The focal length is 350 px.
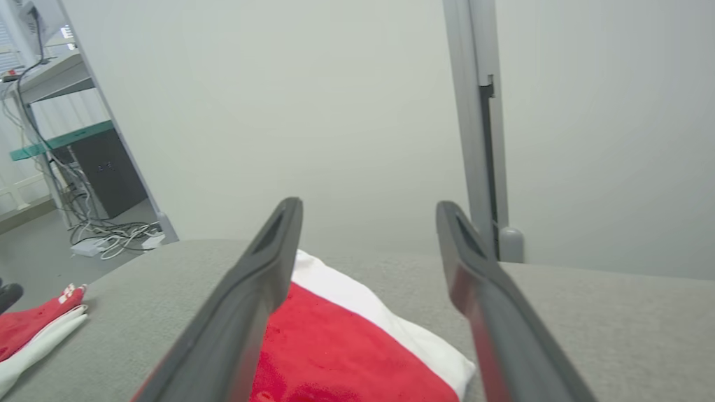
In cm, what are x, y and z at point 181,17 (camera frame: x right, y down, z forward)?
(-36.0, -37.6, 69.1)

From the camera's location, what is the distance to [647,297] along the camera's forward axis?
0.809 feet

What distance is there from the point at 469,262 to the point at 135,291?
0.470m

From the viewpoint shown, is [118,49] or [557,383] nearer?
[557,383]

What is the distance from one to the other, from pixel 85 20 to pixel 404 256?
3.312 feet

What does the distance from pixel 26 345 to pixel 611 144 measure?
72.8cm

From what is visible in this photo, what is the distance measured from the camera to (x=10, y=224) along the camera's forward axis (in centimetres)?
224.7

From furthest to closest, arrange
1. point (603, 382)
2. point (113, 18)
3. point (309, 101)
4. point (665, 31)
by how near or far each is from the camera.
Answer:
point (113, 18) → point (309, 101) → point (665, 31) → point (603, 382)

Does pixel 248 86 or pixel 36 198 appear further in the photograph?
pixel 36 198

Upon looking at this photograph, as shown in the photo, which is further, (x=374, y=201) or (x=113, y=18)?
(x=113, y=18)

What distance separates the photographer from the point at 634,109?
40.9 cm

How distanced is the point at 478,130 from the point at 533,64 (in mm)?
120

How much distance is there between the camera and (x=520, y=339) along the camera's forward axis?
0.064m

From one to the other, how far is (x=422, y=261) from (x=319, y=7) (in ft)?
1.452

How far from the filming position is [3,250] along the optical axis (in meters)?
1.919

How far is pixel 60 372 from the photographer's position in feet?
1.044

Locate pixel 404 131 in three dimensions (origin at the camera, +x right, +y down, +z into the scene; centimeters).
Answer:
(7.9, -12.0, 57.8)

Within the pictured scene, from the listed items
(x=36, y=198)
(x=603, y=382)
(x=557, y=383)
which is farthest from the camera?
(x=36, y=198)

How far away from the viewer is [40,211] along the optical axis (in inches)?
93.66

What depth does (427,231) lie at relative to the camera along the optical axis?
2.135 ft

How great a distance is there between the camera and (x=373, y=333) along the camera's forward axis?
0.615 feet

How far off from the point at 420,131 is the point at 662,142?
1.080 feet

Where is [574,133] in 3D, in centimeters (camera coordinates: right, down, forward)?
(30.2, -9.4, 45.7)
